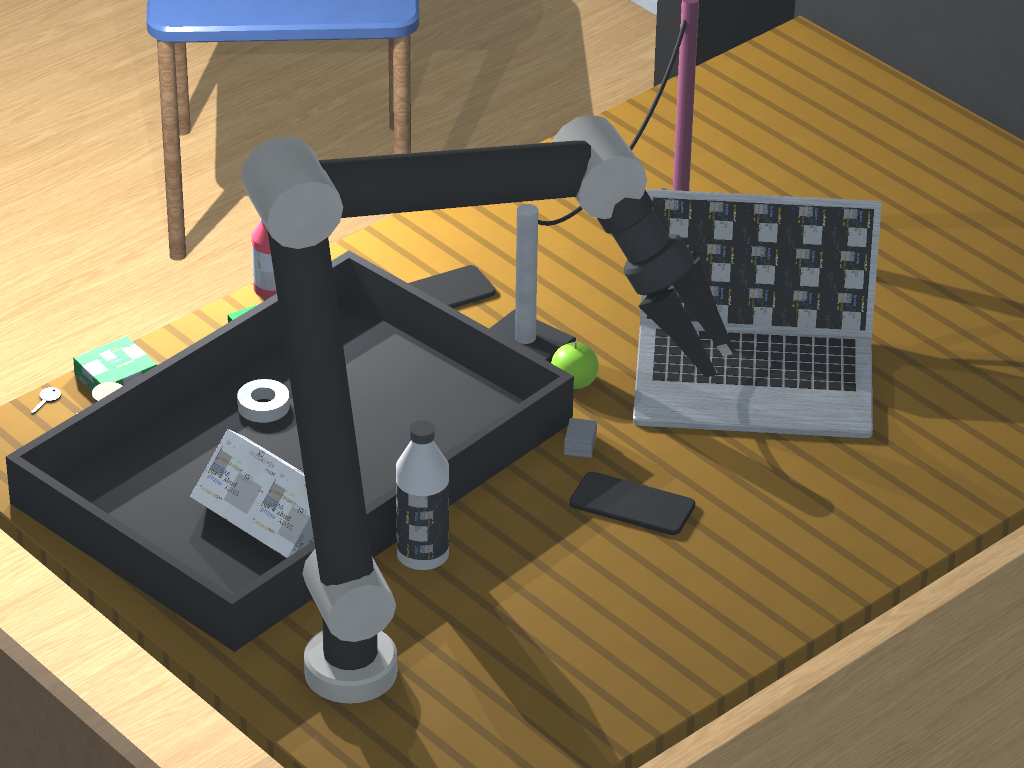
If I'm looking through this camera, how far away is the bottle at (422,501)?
13.6 ft
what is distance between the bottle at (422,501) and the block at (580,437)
1.0 ft
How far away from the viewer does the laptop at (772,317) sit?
15.0 ft
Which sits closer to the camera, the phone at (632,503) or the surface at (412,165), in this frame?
The surface at (412,165)
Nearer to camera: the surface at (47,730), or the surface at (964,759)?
The surface at (47,730)
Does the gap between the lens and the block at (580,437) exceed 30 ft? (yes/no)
No
